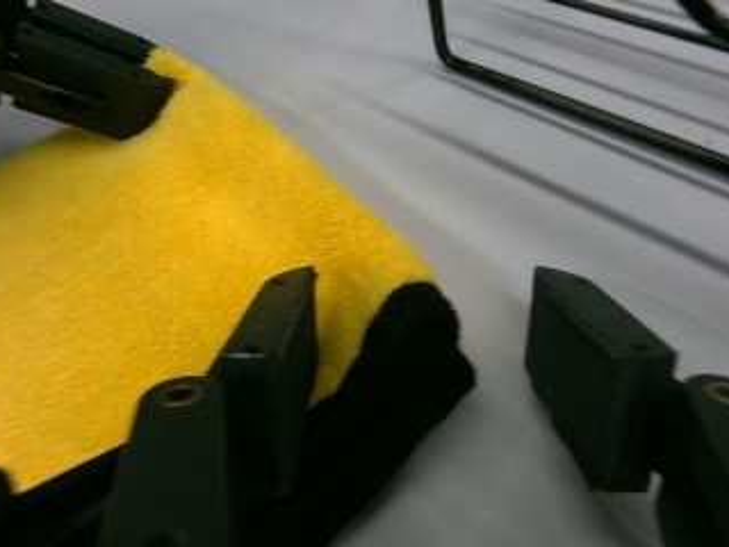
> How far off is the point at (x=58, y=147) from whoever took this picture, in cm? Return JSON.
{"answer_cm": 16.6}
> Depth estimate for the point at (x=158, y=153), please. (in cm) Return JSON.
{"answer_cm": 15.4}
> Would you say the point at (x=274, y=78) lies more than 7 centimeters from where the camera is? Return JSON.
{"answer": true}
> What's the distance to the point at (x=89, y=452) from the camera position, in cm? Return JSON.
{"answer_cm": 9.6}
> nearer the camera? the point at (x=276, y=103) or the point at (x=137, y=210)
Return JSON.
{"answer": "point at (x=137, y=210)"}
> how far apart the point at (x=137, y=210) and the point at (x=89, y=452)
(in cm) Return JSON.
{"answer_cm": 6.8}
